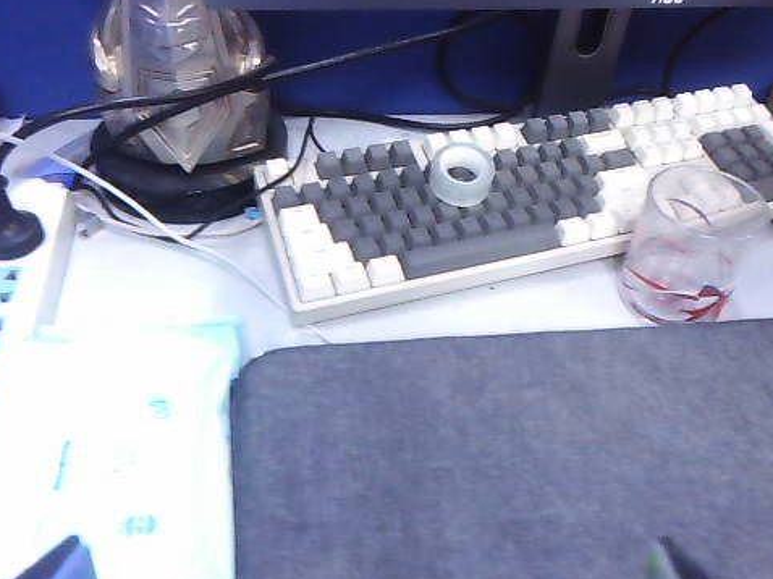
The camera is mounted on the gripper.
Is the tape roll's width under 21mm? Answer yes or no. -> No.
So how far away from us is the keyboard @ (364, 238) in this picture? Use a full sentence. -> Along the camera's viewing axis, the keyboard @ (364, 238) is 500mm out.
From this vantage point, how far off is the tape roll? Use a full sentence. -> In this image, the depth of the tape roll is roughly 538mm.
